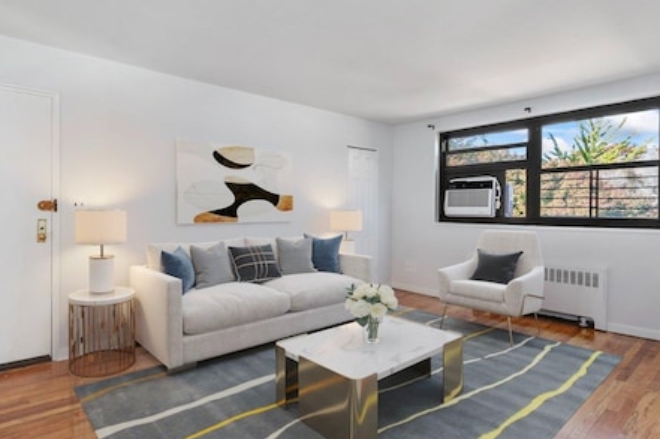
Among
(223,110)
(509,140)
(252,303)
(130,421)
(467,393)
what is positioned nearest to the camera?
(130,421)

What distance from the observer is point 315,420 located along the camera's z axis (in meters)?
2.18

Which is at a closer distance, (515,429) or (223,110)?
(515,429)

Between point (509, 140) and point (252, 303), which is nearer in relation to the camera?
point (252, 303)

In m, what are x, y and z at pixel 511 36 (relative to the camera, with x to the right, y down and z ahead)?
(1.26, -1.28, 2.93)

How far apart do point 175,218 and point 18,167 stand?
127cm

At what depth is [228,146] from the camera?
4105 millimetres

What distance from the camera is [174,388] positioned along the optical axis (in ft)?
8.53

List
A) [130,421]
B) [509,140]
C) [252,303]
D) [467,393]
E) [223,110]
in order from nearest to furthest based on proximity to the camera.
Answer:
1. [130,421]
2. [467,393]
3. [252,303]
4. [223,110]
5. [509,140]

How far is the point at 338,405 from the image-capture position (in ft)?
6.73

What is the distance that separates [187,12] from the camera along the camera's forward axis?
2.51 meters

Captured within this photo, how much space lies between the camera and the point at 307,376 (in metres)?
2.25

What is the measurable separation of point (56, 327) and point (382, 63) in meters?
3.34

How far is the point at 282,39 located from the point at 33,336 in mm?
2870

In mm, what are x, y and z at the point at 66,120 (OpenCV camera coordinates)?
(-2064, -772, 3092)

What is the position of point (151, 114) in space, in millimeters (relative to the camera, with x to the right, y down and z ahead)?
(-1600, -938, 3580)

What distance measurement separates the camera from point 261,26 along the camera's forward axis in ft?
8.93

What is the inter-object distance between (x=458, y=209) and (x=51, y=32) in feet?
14.9

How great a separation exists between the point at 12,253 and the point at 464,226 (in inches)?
182

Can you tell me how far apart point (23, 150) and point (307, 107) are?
9.62ft

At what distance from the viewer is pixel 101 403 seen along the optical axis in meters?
2.38

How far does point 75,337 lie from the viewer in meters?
3.06
